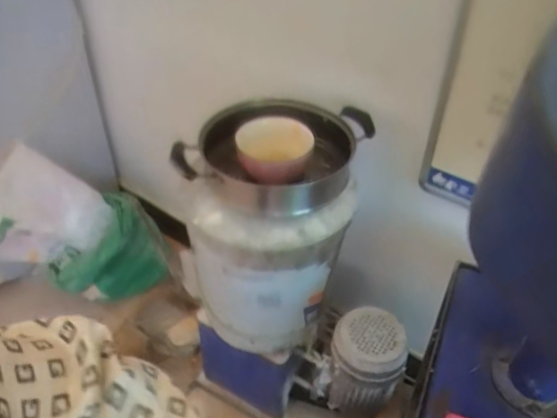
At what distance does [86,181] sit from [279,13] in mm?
888

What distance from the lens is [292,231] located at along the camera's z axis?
948mm

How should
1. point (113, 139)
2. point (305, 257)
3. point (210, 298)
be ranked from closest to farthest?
point (305, 257), point (210, 298), point (113, 139)

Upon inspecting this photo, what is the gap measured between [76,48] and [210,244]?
0.497m

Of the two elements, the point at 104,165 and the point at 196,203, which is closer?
the point at 196,203

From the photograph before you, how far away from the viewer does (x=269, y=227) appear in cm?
94.4

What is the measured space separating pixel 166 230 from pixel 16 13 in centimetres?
113.7

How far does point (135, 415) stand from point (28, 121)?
4.180 feet

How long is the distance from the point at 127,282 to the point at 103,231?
0.657ft

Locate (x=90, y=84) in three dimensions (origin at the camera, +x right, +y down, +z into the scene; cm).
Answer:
(-45.0, -29.7, 122.2)

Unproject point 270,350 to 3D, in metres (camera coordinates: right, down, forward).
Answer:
(-0.020, 0.342, 1.245)

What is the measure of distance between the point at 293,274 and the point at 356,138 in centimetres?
30.2

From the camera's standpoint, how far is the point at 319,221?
95.4 cm

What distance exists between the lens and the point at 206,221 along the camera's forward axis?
0.983m

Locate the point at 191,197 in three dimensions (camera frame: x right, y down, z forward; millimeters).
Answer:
(-170, -22, 1001)

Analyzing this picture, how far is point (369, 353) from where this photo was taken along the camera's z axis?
118.7 centimetres

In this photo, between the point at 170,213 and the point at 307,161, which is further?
the point at 170,213

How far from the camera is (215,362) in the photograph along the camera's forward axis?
1613 mm

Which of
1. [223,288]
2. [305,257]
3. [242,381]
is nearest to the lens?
[305,257]

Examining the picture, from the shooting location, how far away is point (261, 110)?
1.091m

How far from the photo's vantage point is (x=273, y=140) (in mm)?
1036

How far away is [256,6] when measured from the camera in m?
1.111

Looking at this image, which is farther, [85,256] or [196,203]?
[85,256]
